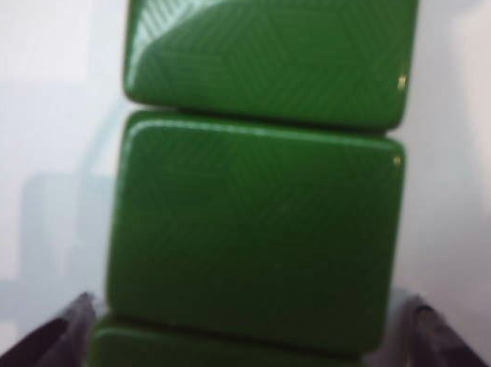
How much should the hand move up or down, in its own frame, to line up with the green-topped tile seen at 275,18? up: 65 millimeters
For the green-topped tile seen at 275,18, what's the left/right correction for the gripper? right: 7 millimeters
